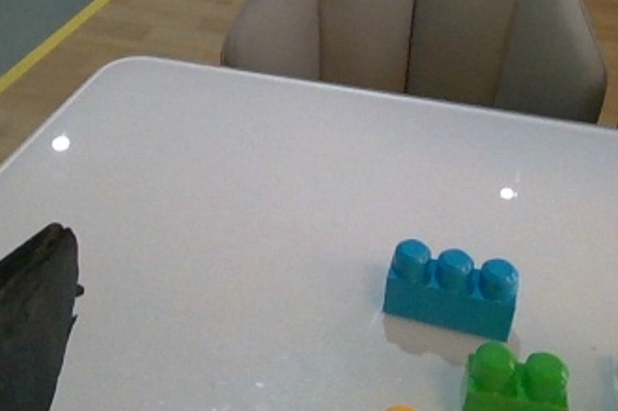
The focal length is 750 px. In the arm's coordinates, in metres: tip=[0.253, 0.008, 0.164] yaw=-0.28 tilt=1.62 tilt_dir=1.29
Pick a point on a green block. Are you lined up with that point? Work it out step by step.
Green block: at (518, 395)
Where the gripper would land if it went straight down: below the picture
Gap right in the picture ≈ 0.133 m
Gap up in the picture ≈ 0.248 m
Picture right, in the arm's axes = (cos(yaw), sin(yaw)) = (cos(-0.28), sin(-0.28)) = (0.961, -0.276)
Picture up, in the arm's axes = (-sin(yaw), cos(yaw)) = (0.276, 0.961)
Move = gap right × picture right + gap up × picture up = 0.133 × (0.961, -0.276) + 0.248 × (0.276, 0.961) = (0.196, 0.202) m
New position = tip + move = (0.253, 0.008) + (0.196, 0.202) = (0.449, 0.210) m
Length of the move = √(0.196² + 0.202²) = 0.281 m
Lined up (within 0.02 m)? 0.281 ≥ 0.02, so no
